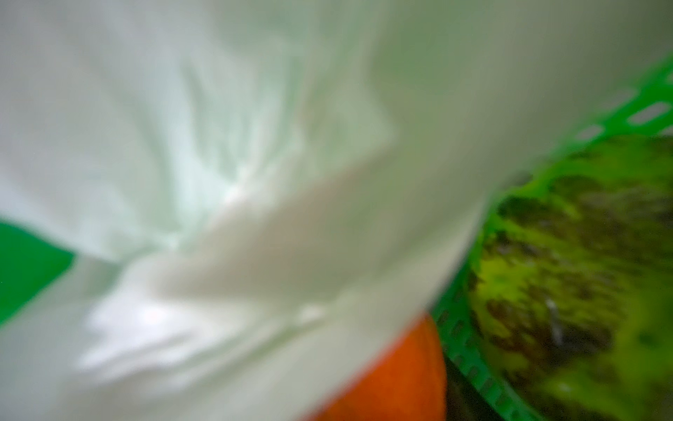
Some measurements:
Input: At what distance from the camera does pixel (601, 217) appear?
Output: Approximately 1.8 in
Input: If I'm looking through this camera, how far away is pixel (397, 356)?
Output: Approximately 2.6 in
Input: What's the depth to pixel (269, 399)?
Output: Approximately 3.0 in
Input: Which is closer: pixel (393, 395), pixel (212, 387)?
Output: Pixel (393, 395)
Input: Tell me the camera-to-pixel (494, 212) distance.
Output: Approximately 2.4 in
